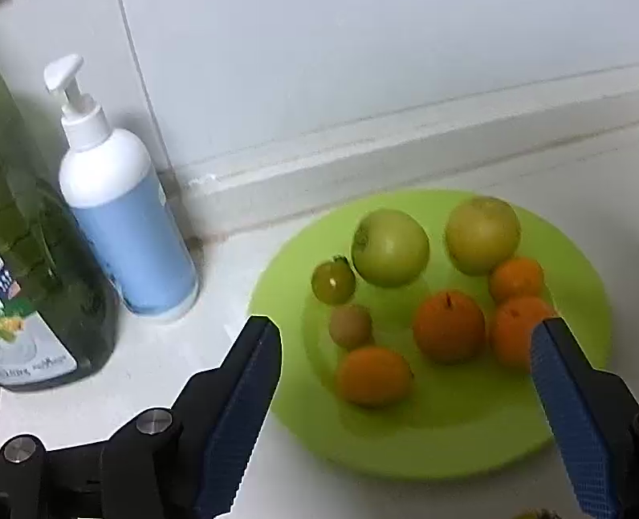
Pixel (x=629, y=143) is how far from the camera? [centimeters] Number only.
40.1

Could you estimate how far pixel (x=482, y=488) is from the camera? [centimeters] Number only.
22.4

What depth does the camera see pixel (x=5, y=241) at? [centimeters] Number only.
23.2

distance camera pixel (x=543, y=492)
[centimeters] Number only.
21.4

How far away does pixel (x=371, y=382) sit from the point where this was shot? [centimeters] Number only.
25.0

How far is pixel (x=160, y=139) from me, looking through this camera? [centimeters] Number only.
34.8

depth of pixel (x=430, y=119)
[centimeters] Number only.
38.4

